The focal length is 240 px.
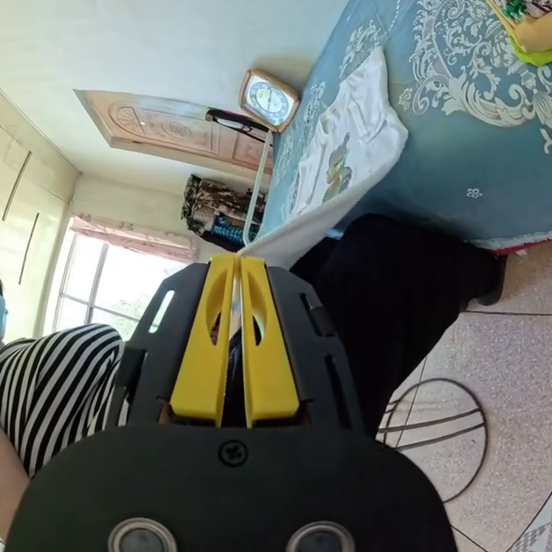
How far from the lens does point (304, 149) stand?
1050mm

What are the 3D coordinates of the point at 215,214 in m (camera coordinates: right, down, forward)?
(-0.743, -0.769, 2.924)

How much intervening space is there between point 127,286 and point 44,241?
1.632m

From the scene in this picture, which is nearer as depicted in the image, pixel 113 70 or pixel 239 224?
pixel 113 70

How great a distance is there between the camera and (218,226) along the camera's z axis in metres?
3.168

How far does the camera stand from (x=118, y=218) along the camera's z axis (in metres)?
3.334

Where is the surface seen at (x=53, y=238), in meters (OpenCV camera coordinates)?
(-3.649, -0.606, 2.909)

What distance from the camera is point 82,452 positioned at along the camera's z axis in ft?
0.117

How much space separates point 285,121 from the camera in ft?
4.910

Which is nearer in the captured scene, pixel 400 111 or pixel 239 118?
pixel 400 111

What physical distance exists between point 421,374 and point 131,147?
3420 millimetres

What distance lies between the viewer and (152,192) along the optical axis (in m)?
3.446

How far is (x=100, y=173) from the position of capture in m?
3.139

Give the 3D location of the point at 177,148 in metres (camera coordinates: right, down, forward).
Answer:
(-1.119, -1.512, 2.491)

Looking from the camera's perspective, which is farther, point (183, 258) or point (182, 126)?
point (183, 258)

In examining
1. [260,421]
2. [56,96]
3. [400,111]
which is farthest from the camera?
[56,96]

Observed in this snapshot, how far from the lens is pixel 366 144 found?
51.5cm

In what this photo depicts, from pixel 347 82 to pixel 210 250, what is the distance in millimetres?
3310

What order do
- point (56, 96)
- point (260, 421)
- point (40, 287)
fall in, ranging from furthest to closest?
point (40, 287), point (56, 96), point (260, 421)

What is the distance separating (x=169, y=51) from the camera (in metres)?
1.060

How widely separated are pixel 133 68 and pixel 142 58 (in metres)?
0.149

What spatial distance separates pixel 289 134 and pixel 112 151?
2.535m

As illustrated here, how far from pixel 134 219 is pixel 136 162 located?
1009 millimetres
